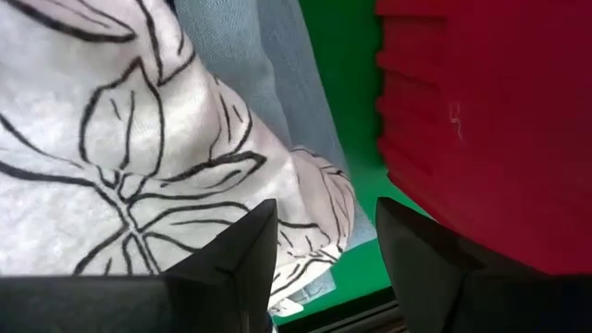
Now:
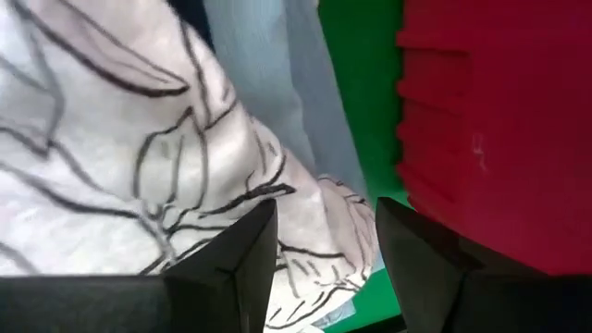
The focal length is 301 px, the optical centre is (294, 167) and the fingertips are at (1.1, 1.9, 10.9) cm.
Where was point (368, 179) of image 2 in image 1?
[347, 153]
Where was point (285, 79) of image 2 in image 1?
[254, 41]
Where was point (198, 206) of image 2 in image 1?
[155, 172]
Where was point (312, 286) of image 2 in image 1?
[285, 257]
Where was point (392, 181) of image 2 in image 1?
[373, 157]
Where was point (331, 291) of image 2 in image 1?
[307, 264]
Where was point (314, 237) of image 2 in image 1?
[285, 206]
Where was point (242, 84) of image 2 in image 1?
[211, 49]
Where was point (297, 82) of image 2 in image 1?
[268, 46]
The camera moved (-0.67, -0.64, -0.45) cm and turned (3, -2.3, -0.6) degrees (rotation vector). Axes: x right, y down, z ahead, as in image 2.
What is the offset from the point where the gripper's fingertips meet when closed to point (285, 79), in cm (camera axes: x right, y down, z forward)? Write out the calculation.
Match in image 1: (254, 41)
Lens distortion: small
Corrected for the turn = (254, 41) rotated by (-3, 2.3, 0.6) degrees = (268, 59)
Shift in y = 59 - 79 = -20 px
Pixels from centre = 59 - 167 = -108 px
Depth = (focal length * move down - pixels from centre * move ahead) / shift = (301 * (-0.64) - (-108) * (-0.45)) / (-20) = (-192.64 - 48.6) / (-20) = -241.24 / (-20) = 12.1 cm
Right of the camera = (x - centre x) * depth / focal length = (285 - 294) * 12.1 / 301 = -0.4 cm
Down from the camera = (y - centre y) * depth / focal length = (79 - 167) * 12.1 / 301 = -3.5 cm
Offset = (right, down, depth) - fingertips = (-0.4, -3.5, 12.1) - (1.1, 1.9, 10.9) = (-1.5, -5.4, 1.2) cm
Between the fingers? no
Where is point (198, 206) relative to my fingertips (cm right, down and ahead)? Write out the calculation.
Match in image 1: (155, 172)
Lens distortion: small
Corrected for the turn = (155, 172) rotated by (-3, 2.3, 0.6) degrees = (169, 186)
Shift in x = 169 - 198 = -29 px
Pixels from centre = 169 - 294 = -125 px
Depth = (focal length * move right - pixels from centre * move ahead) / shift = (301 * (-0.67) - (-125) * (-0.45)) / (-29) = (-201.67 - 56.25) / (-29) = -257.92 / (-29) = 8.9 cm
Right of the camera = (x - centre x) * depth / focal length = (198 - 294) * 8.9 / 301 = -2.8 cm
Down from the camera = (y - centre y) * depth / focal length = (206 - 167) * 8.9 / 301 = 1.2 cm
Offset = (right, down, depth) - fingertips = (-2.8, 1.2, 8.9) - (1.1, 1.9, 10.9) = (-3.9, -0.7, -2.0) cm
Between the fingers? maybe
